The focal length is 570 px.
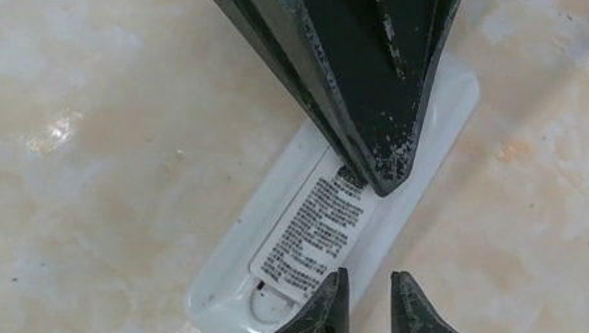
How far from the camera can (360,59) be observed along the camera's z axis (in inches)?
5.90

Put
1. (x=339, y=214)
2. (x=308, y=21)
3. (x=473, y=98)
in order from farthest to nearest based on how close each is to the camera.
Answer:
(x=473, y=98), (x=339, y=214), (x=308, y=21)

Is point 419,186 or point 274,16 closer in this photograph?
point 274,16

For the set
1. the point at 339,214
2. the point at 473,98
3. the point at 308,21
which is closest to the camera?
the point at 308,21

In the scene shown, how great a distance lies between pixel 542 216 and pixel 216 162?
0.13m

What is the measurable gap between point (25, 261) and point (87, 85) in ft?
0.21

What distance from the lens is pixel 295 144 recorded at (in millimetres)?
206

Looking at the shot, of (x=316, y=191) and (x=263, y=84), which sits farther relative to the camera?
(x=263, y=84)

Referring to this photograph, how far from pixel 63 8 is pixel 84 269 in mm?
97

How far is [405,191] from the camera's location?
199mm

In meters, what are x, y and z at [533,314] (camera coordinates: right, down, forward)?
(0.089, 0.055, 0.199)

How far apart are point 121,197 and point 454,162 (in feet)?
0.40

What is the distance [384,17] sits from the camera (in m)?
0.14

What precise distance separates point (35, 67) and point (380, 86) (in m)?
0.13

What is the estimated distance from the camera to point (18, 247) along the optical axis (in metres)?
0.20

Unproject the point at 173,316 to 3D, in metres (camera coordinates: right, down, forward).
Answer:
(-0.039, 0.050, 0.193)

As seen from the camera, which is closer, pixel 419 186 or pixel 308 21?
pixel 308 21

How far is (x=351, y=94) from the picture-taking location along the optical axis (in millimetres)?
152

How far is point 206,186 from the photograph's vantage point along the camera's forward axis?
207 millimetres

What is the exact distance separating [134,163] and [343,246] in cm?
7.9

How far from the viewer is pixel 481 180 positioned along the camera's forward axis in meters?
0.21

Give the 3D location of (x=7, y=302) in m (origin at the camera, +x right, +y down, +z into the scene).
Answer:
(-0.090, 0.044, 0.192)

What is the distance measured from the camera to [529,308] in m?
0.20
